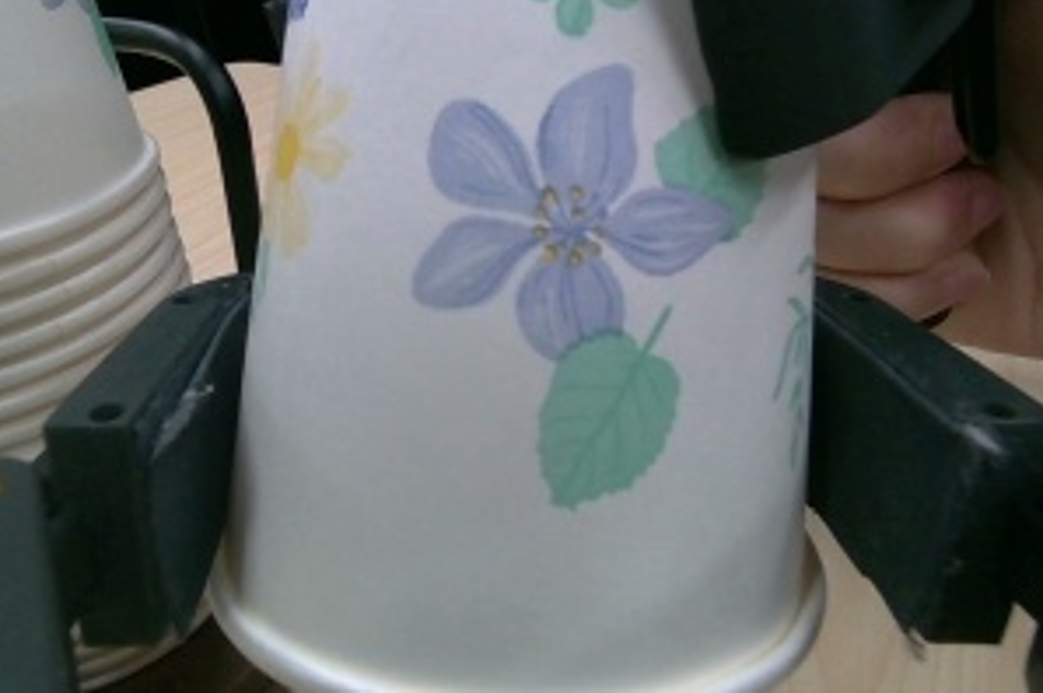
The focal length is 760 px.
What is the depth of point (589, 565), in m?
0.060
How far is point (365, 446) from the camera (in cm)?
6.2
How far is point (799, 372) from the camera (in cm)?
6.7
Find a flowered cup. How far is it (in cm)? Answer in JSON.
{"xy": [516, 505], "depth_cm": 6.0}
